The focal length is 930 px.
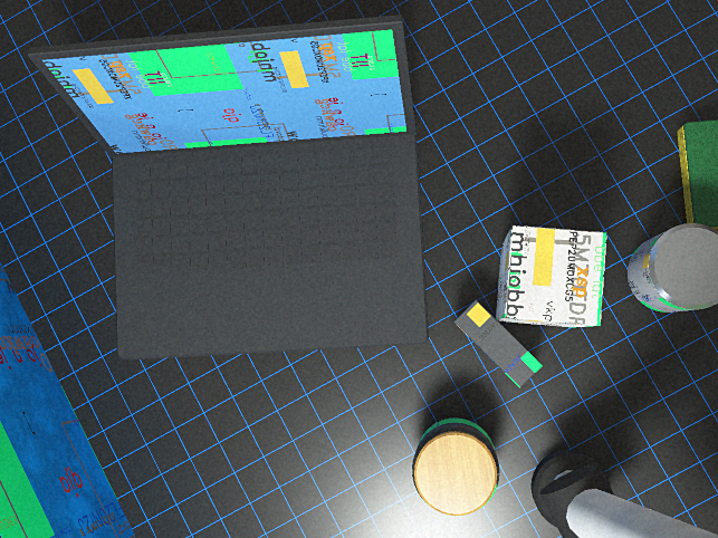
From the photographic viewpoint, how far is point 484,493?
31.20 inches

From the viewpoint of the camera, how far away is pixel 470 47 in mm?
936

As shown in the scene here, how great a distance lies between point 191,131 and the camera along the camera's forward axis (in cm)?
90.5

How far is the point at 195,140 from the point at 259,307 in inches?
7.01

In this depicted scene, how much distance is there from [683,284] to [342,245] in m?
0.32

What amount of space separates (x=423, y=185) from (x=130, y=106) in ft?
0.96

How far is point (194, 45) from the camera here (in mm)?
768

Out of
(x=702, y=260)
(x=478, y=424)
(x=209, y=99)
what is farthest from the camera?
(x=478, y=424)

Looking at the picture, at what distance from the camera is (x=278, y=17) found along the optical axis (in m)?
0.96

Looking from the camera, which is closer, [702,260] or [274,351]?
[702,260]

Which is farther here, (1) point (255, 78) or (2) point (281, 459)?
(2) point (281, 459)

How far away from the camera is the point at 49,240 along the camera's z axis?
0.97 meters

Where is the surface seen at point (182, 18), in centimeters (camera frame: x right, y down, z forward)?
(-18.5, -26.2, 97.0)

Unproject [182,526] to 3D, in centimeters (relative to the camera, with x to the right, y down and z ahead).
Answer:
(-17.6, 25.6, 93.2)

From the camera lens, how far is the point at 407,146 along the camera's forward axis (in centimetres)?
92.3

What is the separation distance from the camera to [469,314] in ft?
2.77

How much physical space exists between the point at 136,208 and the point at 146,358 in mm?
153
